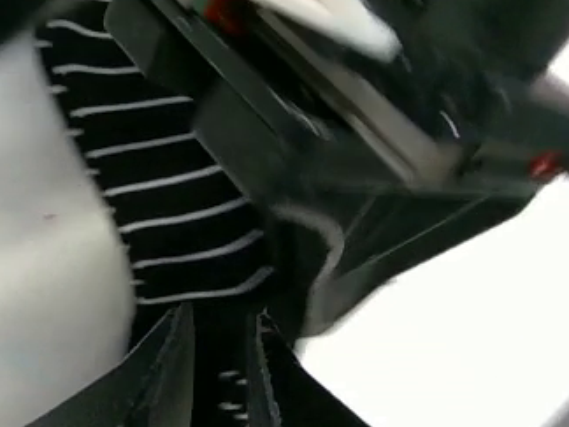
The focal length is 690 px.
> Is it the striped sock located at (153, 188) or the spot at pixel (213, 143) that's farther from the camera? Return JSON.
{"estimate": "striped sock located at (153, 188)"}
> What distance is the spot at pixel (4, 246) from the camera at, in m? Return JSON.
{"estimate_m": 0.175}
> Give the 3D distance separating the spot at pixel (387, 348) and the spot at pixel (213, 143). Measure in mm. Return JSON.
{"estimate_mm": 156}
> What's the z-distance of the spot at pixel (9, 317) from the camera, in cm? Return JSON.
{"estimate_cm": 17.3}
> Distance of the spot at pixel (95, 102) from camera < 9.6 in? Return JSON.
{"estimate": true}
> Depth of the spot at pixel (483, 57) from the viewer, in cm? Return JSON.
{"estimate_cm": 12.0}
